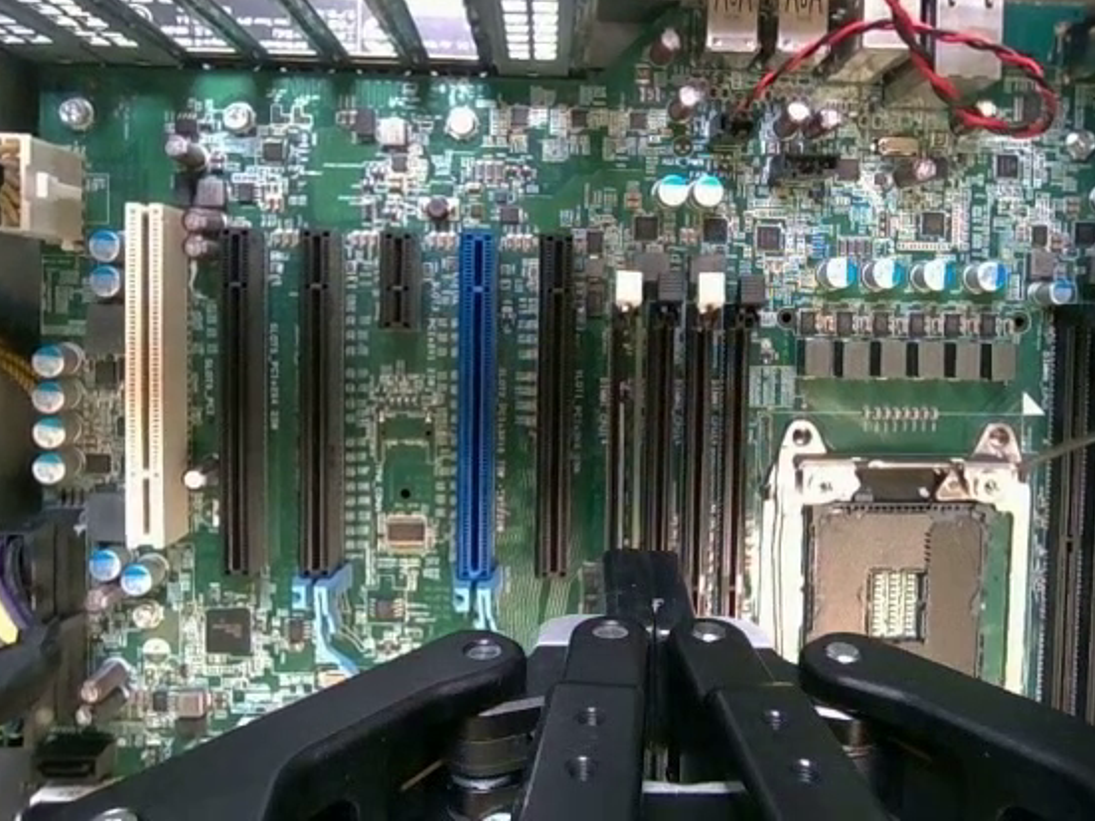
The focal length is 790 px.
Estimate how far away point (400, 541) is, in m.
0.21
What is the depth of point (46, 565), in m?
0.19
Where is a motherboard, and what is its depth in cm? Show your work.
Position in the image: (408, 344)
Edges: (40, 423), (1056, 338)
Size in pixels = √((1056 − 40)² + (423 − 338)²) = 1020 px
Real size ≈ 27.2 cm
Distance = focal length × real size ÷ size in pixels = 790 × 27.2 ÷ 1020 = 21.1 cm
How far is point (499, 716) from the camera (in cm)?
9.9
